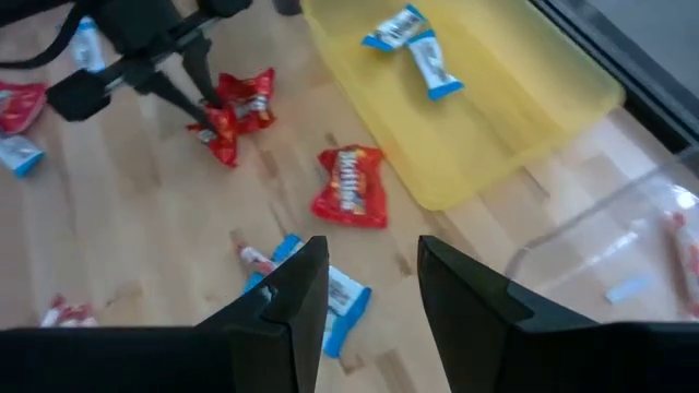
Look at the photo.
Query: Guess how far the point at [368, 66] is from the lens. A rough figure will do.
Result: 0.40 metres
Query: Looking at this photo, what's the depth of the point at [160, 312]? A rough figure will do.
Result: 0.30 metres
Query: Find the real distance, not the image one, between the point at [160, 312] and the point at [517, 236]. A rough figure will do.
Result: 0.32 metres
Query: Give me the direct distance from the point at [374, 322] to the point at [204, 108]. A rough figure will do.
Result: 0.25 metres
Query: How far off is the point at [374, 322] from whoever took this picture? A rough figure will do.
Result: 0.29 metres
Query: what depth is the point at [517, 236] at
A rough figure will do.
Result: 0.31 metres
